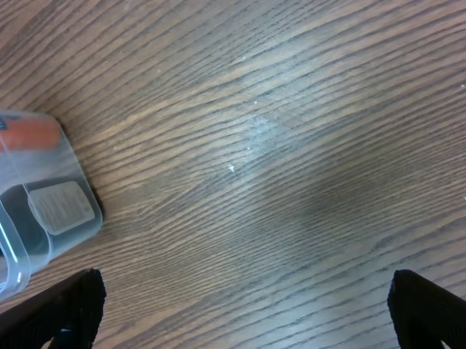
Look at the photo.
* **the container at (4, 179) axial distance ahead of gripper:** 100 mm
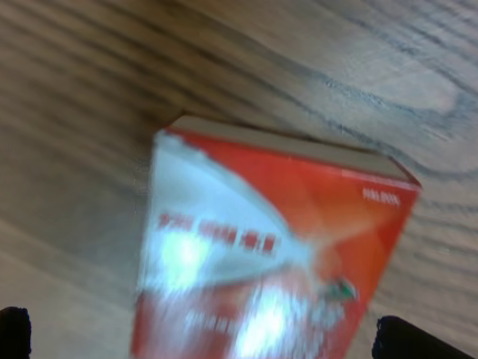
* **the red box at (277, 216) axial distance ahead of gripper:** 20 mm
